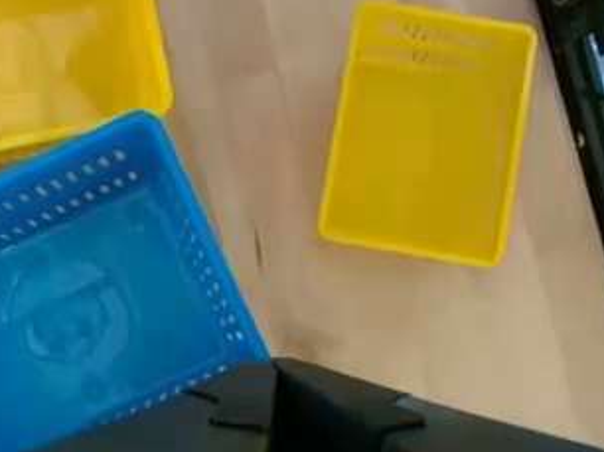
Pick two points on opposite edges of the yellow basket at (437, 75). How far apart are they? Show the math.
Actual size ≈ 12.0 cm
Edge pixels: (337, 119), (520, 149)
Size in the image = √((520 - 337)² + (149 - 119)²) = 185 px
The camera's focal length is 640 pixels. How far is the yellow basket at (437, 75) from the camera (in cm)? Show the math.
Distance from the camera = focal length × actual size / size in the image = 640 × 12.0 / 185 = 41.5 cm
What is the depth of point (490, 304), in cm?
44.1
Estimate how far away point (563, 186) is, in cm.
44.9
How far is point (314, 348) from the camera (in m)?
0.441
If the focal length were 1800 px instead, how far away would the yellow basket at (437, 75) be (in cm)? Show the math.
Distance from the camera = focal length × actual size / size in the image = 1800 × 12.0 / 185 = 116.8 cm
